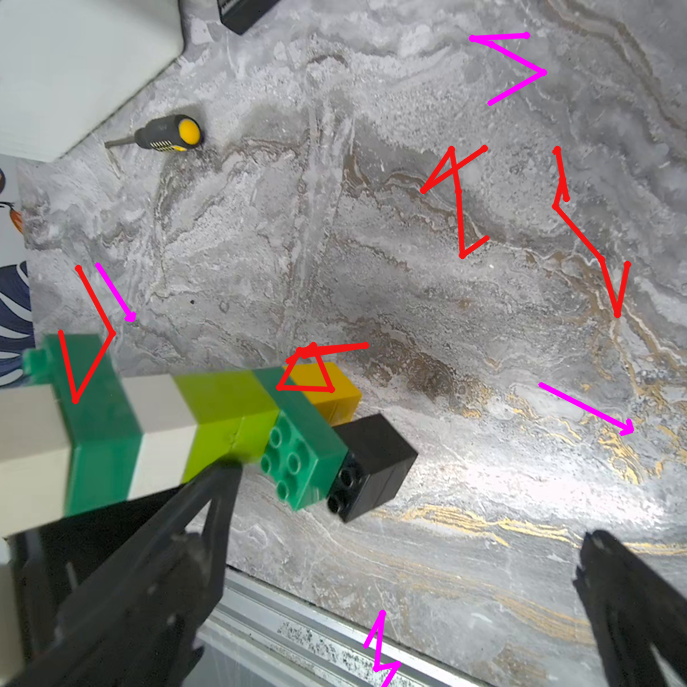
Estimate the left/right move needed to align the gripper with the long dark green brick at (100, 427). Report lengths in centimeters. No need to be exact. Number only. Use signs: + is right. -10
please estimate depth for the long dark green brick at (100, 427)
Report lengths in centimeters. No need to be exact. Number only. 13
